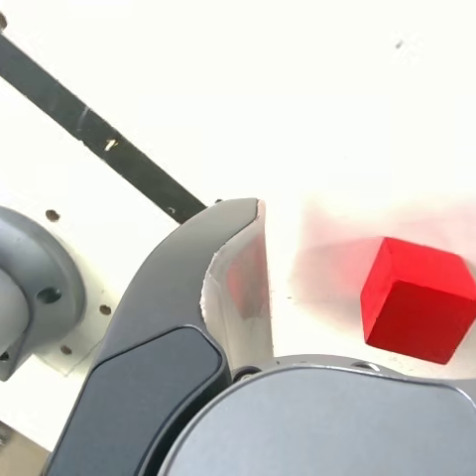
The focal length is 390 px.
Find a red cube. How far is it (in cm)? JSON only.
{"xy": [421, 297], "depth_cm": 17.0}
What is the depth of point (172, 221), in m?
0.217
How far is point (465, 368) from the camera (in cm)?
23.2
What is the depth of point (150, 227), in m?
0.221
